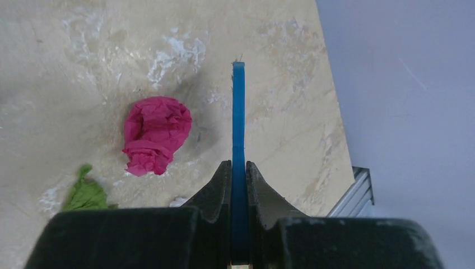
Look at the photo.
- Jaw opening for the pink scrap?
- About 4.8 centimeters
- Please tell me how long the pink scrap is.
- About 7.0 centimeters
